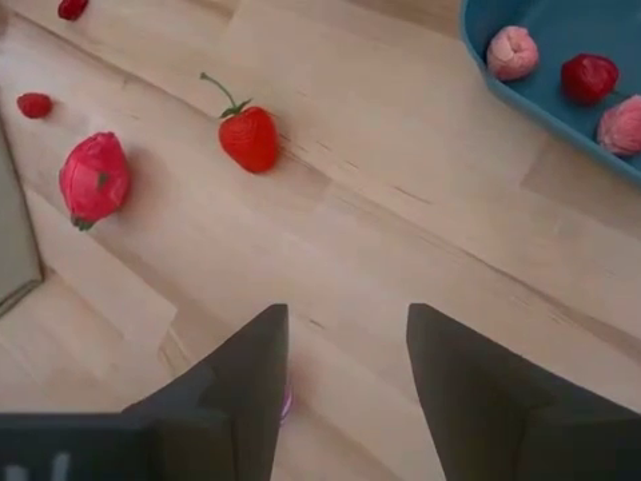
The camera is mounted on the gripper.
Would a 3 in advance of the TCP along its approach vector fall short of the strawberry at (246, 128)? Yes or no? Yes
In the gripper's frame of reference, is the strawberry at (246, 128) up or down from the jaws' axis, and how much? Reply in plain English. I'd say 1.1 in up.
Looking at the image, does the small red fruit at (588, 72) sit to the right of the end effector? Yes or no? Yes
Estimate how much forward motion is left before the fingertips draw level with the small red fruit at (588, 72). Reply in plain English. Something like 5.2 in.
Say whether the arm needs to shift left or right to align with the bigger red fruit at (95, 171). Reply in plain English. Left, no doubt.
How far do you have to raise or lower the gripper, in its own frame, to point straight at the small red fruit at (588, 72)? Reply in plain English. It's 2.4 in up in the gripper's frame.
